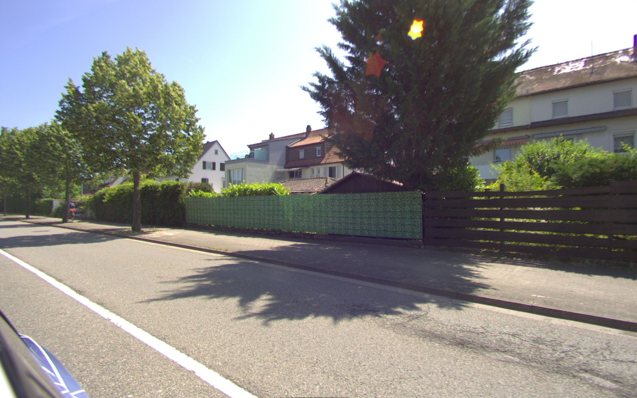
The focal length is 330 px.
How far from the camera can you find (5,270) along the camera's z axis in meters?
7.53

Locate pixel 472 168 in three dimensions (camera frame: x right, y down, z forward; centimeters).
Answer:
(484, -85, 1009)

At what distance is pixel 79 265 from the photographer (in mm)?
7885

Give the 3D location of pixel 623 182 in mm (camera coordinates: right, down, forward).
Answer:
(6384, -315, 6811)

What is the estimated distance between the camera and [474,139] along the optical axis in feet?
27.0

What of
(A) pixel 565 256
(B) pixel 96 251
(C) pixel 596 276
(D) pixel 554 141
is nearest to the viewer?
(C) pixel 596 276

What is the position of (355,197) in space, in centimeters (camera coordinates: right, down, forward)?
(143, -2, 1121)

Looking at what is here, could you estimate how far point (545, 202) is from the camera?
304 inches

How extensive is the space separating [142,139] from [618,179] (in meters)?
17.2

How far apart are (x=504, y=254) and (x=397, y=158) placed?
350cm

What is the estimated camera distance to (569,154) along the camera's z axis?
17845 millimetres

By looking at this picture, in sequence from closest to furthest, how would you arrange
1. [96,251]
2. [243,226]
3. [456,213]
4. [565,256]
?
[565,256], [456,213], [96,251], [243,226]

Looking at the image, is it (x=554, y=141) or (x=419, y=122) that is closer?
(x=419, y=122)

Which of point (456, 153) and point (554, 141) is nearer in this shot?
point (456, 153)

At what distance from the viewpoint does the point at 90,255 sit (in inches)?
373

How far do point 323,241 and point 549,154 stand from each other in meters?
14.3

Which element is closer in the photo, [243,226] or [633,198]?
[633,198]

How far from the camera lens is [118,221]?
24385 mm

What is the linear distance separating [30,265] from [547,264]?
12.2 meters

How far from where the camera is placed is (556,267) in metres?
7.15

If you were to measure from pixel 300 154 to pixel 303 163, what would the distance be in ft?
5.71

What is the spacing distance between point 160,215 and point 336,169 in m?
21.7

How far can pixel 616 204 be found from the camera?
6902mm
